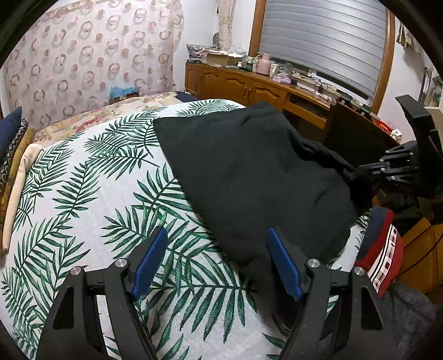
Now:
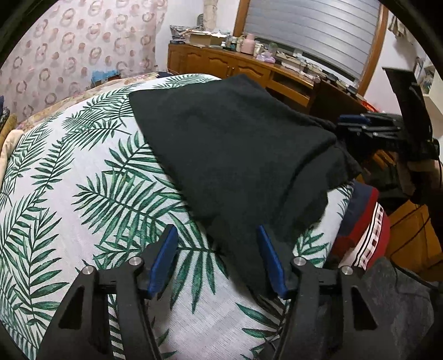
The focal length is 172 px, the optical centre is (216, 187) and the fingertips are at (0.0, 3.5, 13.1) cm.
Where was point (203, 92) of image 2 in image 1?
[226, 122]
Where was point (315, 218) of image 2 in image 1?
[334, 254]
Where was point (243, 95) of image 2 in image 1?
[264, 126]
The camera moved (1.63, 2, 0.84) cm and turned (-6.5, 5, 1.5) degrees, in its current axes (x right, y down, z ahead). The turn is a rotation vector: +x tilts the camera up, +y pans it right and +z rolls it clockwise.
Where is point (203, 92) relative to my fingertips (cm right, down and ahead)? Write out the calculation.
Match in image 1: (226, 122)
Lens distortion: too large to triangulate
Estimated depth ~ 24.1 cm
Right of the camera ~ -2.1 cm
Down from the camera ~ -14.9 cm
Offset = (right, down, depth) - fingertips = (-2.1, -14.9, 24.1) - (0.0, 3.5, 13.1) = (-2.1, -18.4, 11.0) cm
Would the fingertips close on that exact spot? no
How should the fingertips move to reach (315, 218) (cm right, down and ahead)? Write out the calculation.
Match in image 1: (334, 254)
Lens distortion: too large to triangulate
Estimated depth ~ 14.7 cm
Right of the camera ~ 9.7 cm
Down from the camera ~ 3.1 cm
Offset = (right, down, depth) - fingertips = (9.7, 3.1, 14.7) - (0.0, 3.5, 13.1) = (9.7, -0.4, 1.6) cm
Would the fingertips close on that exact spot? no
